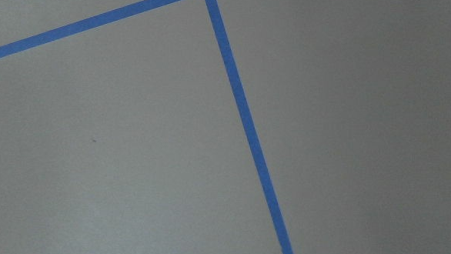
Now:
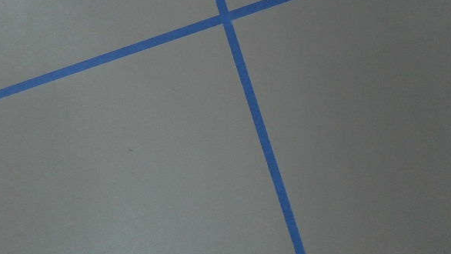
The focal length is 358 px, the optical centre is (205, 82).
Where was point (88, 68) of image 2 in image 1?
[42, 44]
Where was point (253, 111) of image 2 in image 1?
[238, 97]
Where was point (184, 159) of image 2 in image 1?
[157, 152]
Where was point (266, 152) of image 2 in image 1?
[252, 145]
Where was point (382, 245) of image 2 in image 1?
[379, 247]
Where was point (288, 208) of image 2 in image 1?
[275, 207]
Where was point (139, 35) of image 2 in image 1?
[103, 4]
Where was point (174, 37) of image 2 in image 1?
[145, 8]
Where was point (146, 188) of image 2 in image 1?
[114, 184]
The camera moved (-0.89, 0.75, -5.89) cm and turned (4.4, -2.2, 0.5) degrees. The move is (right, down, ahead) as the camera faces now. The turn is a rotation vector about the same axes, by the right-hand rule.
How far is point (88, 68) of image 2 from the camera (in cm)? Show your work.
Match in image 1: (42, 44)
Lens distortion: small
Corrected for the turn = (42, 44) rotated by (-4.4, 2.2, -0.5) degrees = (59, 73)
Disparity in x = 59 - 88 = -29 px
Pixels from centre = 59 - 205 = -146 px
Depth = (focal length * move right - pixels from centre * move ahead) / disparity = (358 * (-0.89) - (-146) * (-5.89)) / (-29) = (-318.62 - 859.94) / (-29) = -1178.56 / (-29) = 40.6 cm
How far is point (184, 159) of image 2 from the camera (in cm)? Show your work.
Match in image 1: (157, 152)
Lens distortion: small
Corrected for the turn = (157, 152) rotated by (-4.4, 2.2, -0.5) degrees = (171, 181)
Disparity in y = 181 - 159 = 22 px
Pixels from centre = 181 - 82 = 99 px
Depth = (focal length * move down - pixels from centre * move ahead) / disparity = (358 * 0.75 - 99 * (-5.89)) / 22 = (268.5 - (-583.11)) / 22 = 851.61 / 22 = 38.7 cm
